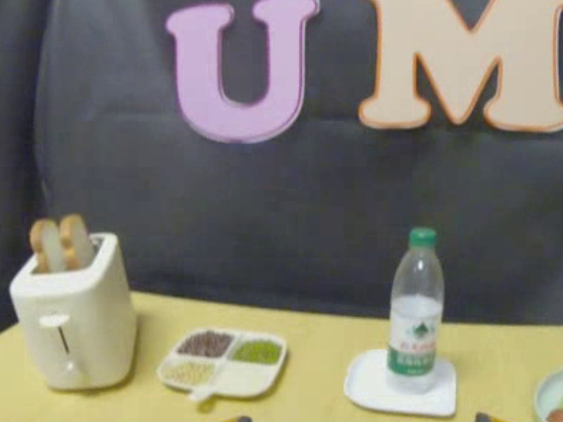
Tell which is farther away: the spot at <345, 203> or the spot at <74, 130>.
The spot at <74, 130>, it's more distant.
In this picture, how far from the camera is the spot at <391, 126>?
That's 64.9 cm.
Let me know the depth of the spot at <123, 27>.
The spot at <123, 27> sits about 76.4 cm away.
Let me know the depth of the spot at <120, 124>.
81.6 cm.
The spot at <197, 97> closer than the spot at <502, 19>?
no
